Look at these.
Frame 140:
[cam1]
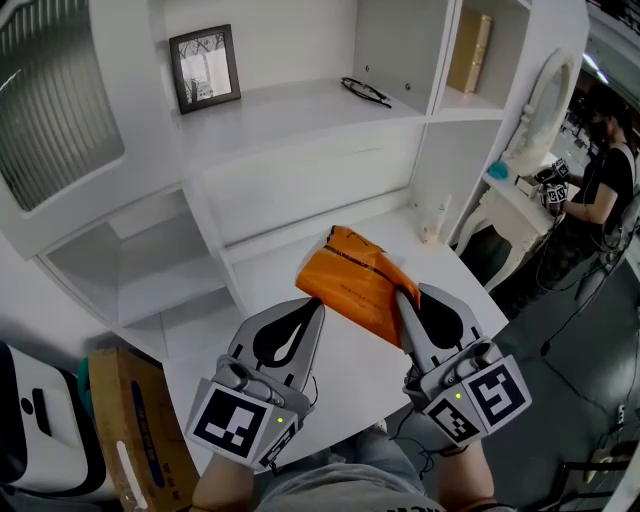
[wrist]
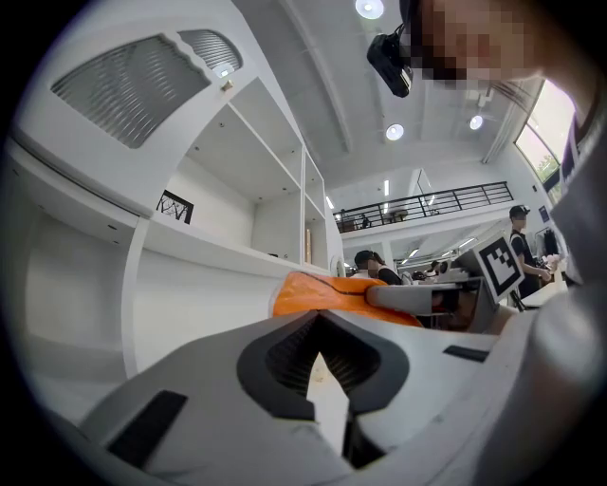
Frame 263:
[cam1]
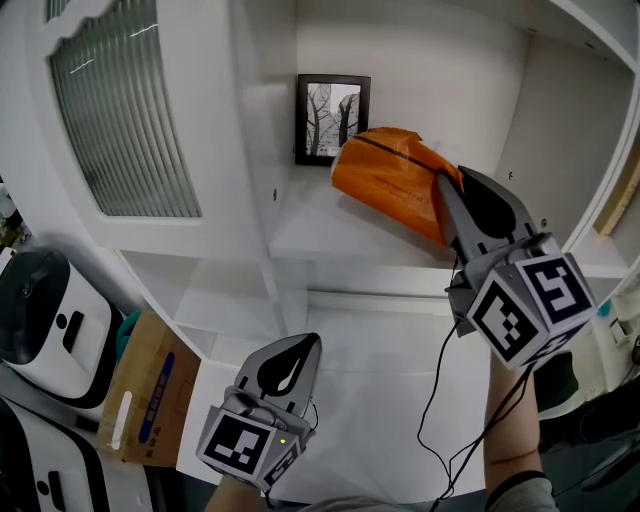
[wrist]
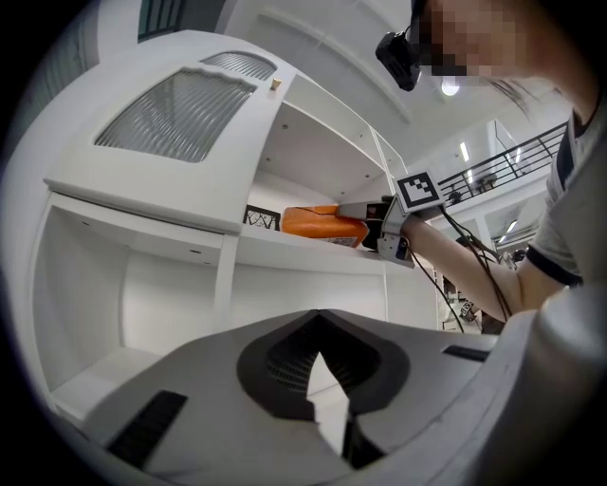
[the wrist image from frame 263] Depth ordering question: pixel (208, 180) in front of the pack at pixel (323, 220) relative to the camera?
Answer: yep
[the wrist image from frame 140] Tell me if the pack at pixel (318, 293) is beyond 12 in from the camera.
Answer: nope
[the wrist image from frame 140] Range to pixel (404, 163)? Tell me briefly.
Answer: Roughly 150 in from the viewpoint.
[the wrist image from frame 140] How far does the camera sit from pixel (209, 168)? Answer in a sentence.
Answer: It's roughly 16 in from the lens.
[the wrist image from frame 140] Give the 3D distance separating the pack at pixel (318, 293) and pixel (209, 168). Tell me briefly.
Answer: About 21 in.
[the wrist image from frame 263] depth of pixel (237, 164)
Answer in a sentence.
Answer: I'd estimate 5 in.
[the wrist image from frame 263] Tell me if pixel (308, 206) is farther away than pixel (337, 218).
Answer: yep
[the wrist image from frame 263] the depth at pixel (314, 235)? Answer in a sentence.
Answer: Its depth is about 11 in.
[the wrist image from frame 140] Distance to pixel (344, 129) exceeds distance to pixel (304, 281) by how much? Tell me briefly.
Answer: Estimated 126 in.
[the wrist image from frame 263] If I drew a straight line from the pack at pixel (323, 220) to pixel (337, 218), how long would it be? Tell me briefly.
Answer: Best guess: 1 in.
